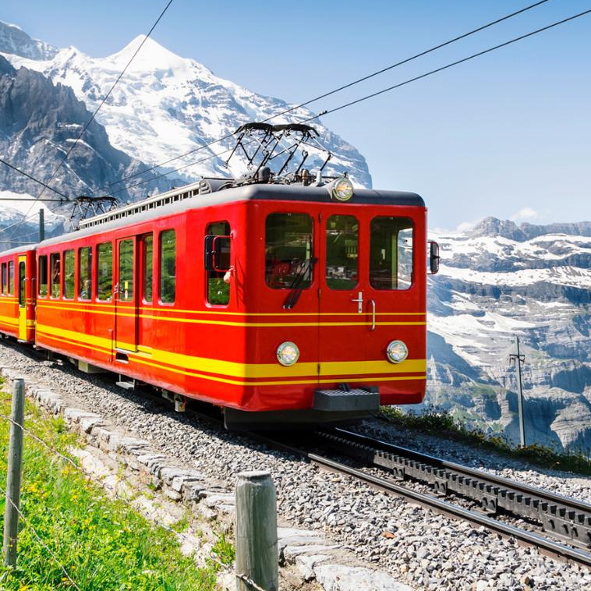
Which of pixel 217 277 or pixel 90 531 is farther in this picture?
pixel 217 277

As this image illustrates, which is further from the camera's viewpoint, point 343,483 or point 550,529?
point 343,483

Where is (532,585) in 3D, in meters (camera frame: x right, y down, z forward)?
(1.57, 1.92, 5.33)

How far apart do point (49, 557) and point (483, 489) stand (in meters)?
4.06

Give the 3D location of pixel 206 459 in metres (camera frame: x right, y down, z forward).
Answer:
(-1.03, 1.89, 9.20)

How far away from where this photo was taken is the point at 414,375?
10.2 meters

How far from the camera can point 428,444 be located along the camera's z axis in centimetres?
1063

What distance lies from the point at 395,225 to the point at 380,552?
502 cm

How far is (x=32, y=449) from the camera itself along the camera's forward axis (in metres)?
8.62

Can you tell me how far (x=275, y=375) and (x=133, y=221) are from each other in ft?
14.8

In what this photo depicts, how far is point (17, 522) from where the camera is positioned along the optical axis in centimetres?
493

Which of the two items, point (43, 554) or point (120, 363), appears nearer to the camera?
point (43, 554)

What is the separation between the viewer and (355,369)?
31.9 feet

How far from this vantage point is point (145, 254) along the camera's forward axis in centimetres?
1201

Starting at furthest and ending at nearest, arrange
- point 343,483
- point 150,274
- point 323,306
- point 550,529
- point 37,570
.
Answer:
point 150,274, point 323,306, point 343,483, point 550,529, point 37,570

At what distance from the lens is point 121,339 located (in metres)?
13.0

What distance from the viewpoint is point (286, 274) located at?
9483mm

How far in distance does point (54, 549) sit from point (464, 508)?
144 inches

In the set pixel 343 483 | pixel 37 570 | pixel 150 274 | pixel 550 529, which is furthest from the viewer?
pixel 150 274

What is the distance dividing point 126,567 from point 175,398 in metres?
6.49

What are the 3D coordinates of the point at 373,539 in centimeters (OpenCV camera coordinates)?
(62, 192, 631)

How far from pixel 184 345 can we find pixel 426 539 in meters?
5.17

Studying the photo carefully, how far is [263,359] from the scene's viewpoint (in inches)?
363
